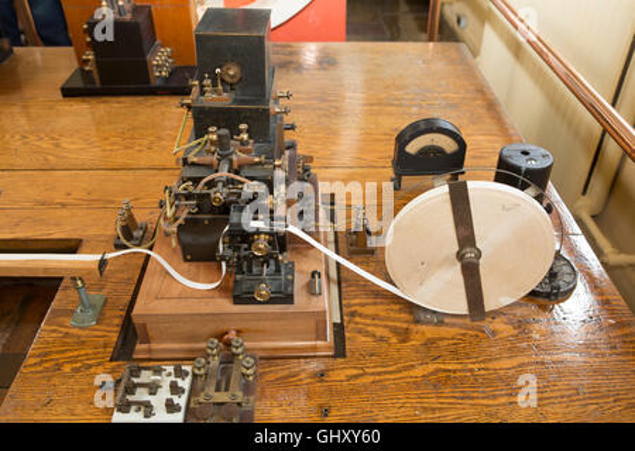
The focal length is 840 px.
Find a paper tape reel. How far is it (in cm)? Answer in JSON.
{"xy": [496, 238], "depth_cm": 133.9}
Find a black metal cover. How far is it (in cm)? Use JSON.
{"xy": [236, 47], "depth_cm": 139.8}
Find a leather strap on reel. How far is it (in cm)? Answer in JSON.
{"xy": [467, 248], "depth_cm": 133.0}
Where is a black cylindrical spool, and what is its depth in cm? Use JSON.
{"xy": [524, 167], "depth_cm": 151.8}
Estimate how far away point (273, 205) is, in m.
1.339
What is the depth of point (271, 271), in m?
1.376
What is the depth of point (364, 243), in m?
1.552
